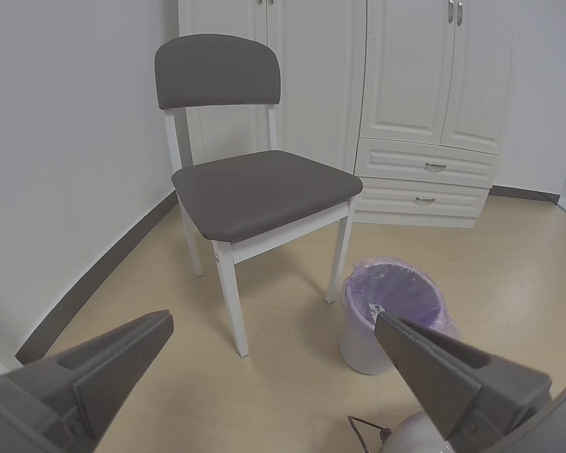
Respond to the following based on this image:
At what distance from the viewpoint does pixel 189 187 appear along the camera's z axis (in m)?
0.47

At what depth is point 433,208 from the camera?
3.465 ft

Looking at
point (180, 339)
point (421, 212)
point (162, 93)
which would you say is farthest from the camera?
point (421, 212)

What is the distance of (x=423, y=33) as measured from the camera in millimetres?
622

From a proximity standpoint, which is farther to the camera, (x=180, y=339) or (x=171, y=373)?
(x=180, y=339)

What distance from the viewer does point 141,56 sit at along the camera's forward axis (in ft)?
2.45

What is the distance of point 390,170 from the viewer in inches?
38.20

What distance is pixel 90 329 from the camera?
0.57m

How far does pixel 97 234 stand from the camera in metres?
0.71

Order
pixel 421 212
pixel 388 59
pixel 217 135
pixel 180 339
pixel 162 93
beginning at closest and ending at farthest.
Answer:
pixel 162 93
pixel 180 339
pixel 388 59
pixel 217 135
pixel 421 212

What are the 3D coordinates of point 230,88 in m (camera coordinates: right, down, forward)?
(-0.148, -0.391, 0.558)

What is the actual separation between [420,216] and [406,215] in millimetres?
83

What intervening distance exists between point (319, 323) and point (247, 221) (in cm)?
48.3

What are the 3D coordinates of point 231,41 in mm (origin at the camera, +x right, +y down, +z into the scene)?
(-142, -523, 503)

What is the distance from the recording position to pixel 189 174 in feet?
1.76

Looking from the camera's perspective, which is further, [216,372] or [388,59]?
[388,59]

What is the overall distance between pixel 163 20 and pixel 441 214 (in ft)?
6.00

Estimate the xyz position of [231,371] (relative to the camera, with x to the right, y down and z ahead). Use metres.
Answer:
(-0.133, 0.392, 0.541)

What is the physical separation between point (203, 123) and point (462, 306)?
51.92 inches

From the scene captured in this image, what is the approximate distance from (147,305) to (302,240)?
69.6 centimetres

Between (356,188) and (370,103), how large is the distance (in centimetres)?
57.7

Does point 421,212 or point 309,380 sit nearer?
point 309,380

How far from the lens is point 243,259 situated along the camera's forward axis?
0.40 m
